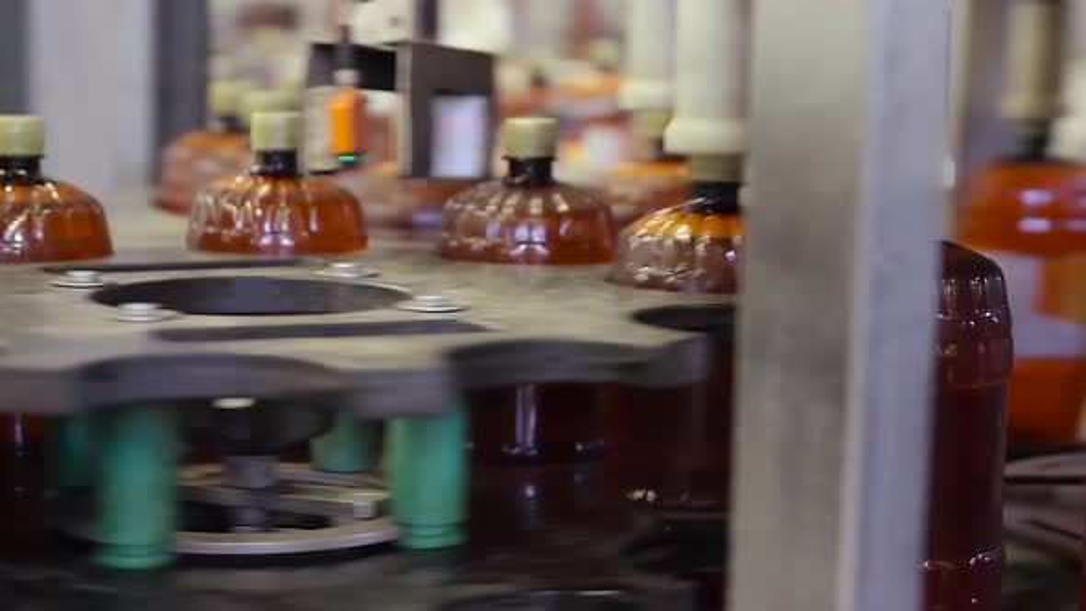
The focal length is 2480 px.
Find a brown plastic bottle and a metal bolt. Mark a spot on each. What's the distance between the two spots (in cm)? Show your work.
Brown plastic bottle: pixel (531, 416), depth ~ 137.6 cm
Metal bolt: pixel (431, 304), depth ~ 121.7 cm
Offset in the image plane ~ 7.9 cm
Depth offset = 137.6 - 121.7 = 15.9 cm
Total distance = sqrt(offset in the image plane**2 + depth offset**2) = sqrt(7.9**2 + 15.9**2) = 17.8 cm
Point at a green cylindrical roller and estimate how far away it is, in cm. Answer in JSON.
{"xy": [137, 486], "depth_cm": 112.6}
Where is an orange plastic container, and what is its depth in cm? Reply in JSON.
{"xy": [277, 203], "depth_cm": 151.2}
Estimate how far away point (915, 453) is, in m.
0.981
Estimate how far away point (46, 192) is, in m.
1.431
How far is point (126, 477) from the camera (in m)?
1.125
